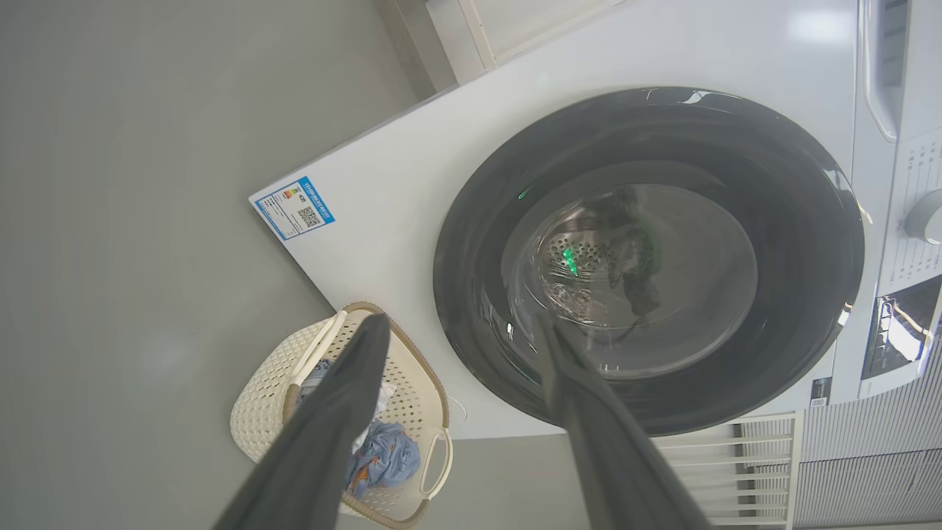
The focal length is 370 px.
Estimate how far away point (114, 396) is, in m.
0.33
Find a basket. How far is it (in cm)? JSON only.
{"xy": [394, 506], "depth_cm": 48.3}
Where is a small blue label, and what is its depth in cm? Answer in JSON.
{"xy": [296, 212], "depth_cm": 47.7}
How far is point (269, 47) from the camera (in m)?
0.62
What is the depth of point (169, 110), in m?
0.44
